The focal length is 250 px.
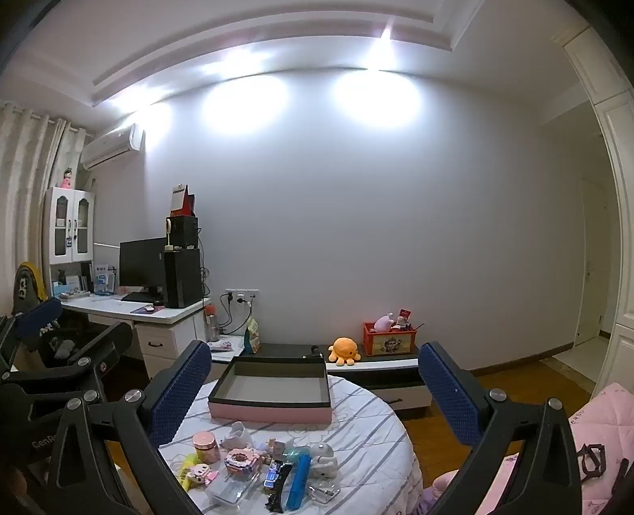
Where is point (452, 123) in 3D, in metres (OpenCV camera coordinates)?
(1.096, -1.103, 1.582)

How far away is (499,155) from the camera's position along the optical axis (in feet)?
5.167

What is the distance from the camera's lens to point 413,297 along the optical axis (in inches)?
64.45

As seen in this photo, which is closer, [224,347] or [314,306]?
[224,347]

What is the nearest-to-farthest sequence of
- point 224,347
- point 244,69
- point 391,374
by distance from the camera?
point 391,374 < point 224,347 < point 244,69

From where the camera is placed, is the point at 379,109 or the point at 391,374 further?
the point at 379,109

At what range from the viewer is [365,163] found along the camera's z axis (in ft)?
5.305

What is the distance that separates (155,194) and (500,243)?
2820 mm

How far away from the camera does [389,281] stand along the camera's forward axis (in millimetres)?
1638

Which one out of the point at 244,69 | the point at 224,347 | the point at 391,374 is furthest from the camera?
the point at 244,69

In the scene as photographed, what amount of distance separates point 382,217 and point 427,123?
883 millimetres

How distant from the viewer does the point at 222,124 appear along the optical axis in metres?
1.637

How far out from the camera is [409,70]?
152.3 centimetres

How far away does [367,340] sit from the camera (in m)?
1.486

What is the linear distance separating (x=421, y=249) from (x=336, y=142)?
0.956 meters

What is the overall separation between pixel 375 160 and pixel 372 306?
101.9cm

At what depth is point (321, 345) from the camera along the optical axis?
1.626 m

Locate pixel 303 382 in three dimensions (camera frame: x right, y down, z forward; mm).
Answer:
(-36, 349, 630)

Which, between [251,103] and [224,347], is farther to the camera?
[251,103]

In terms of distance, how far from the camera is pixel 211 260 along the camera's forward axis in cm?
166.8

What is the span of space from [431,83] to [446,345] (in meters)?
2.171

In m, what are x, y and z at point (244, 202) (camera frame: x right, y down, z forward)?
(-0.503, -0.389, 1.648)

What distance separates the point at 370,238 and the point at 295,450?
4.719 feet
